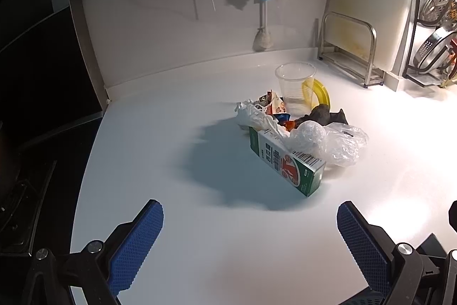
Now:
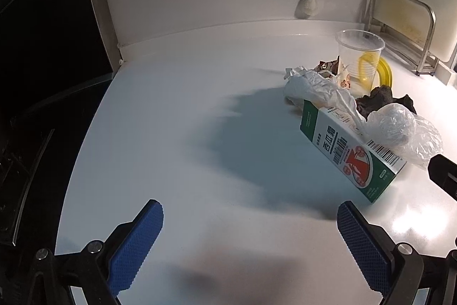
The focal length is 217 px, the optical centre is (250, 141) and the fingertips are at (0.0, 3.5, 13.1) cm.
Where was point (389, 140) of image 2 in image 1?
[302, 147]
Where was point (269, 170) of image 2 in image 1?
[227, 180]
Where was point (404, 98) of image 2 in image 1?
[339, 112]
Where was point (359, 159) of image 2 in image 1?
[289, 164]
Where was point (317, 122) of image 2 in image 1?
[259, 141]
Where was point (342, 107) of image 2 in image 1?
[272, 128]
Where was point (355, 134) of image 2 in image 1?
[283, 146]
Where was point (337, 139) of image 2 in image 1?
[273, 152]
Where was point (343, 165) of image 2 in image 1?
[281, 171]
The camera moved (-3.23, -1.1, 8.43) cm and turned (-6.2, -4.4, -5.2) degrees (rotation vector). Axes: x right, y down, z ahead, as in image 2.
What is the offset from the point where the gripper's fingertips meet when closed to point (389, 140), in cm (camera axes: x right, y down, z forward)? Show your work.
Match in image 1: (302, 147)
Lens distortion: too large to triangulate
Estimated depth: about 14.8 cm
Right of the camera: about 11.1 cm
Down from the camera: about -0.1 cm
Offset = (right, down, depth) - fingertips = (11.1, -0.1, 14.8) - (0.0, 3.5, 13.1) = (11.1, -3.6, 1.7) cm
Would the fingertips close on that exact spot? no
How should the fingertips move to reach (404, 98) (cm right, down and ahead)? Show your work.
Match in image 1: (339, 112)
Lens distortion: too large to triangulate
Estimated depth: about 23.9 cm
Right of the camera: about 21.2 cm
Down from the camera: about -5.9 cm
Offset = (right, down, depth) - fingertips = (21.2, -5.9, 23.9) - (0.0, 3.5, 13.1) = (21.2, -9.4, 10.8) cm
Would the fingertips close on that exact spot? no
